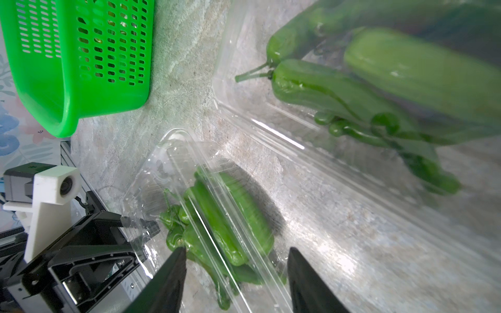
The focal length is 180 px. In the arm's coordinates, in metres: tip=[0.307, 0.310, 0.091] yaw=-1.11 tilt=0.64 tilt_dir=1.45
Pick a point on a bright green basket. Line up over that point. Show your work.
Bright green basket: at (79, 44)
Going straight down, the gripper lands at: (286, 206)
Gap right in the image: about -0.161 m
Gap up in the image: about 0.132 m
Image right, in the arm's axes = (cos(yaw), sin(yaw)) = (cos(-1.11), sin(-1.11)) = (0.445, -0.896)
Image up, in the arm's axes = (-sin(yaw), cos(yaw)) = (0.896, 0.445)
Move = gap right * image right + gap up * image up = -0.161 * (0.445, -0.896) + 0.132 * (0.896, 0.445) = (0.047, 0.203) m
Goal = tip + move = (0.307, 0.310) + (0.047, 0.203) = (0.354, 0.513) m
Length of the move = sqrt(0.047^2 + 0.203^2) = 0.208 m
Lined up before moving (within 0.02 m)? 0.208 >= 0.02, so no
